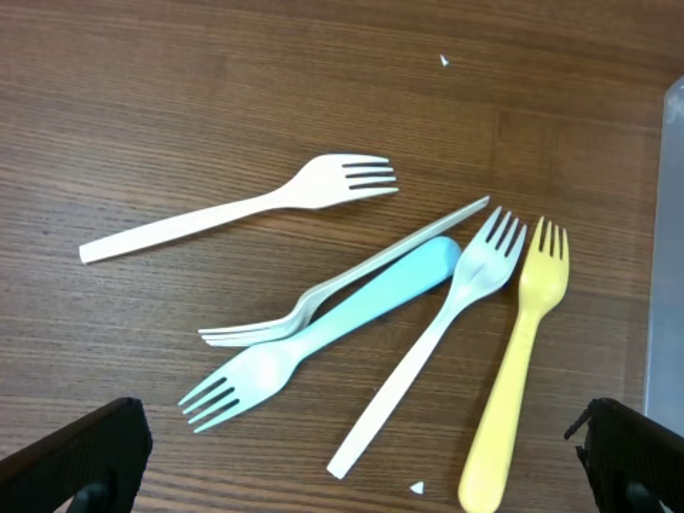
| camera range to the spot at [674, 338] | 23.0 cm. |
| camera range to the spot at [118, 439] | 8.8 cm. |
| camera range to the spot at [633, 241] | 25.8 cm. |
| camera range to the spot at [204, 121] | 26.2 cm. |
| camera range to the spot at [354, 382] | 23.4 cm. |
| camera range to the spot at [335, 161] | 24.2 cm. |
